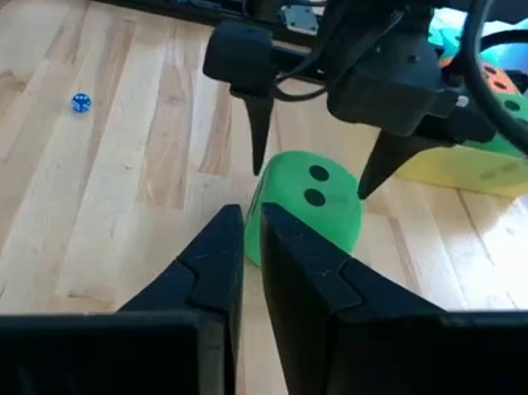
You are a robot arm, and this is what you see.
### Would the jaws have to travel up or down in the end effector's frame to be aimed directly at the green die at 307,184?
Down.

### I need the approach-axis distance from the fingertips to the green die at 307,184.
8.1in.

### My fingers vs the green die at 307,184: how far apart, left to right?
2.2in to the right.

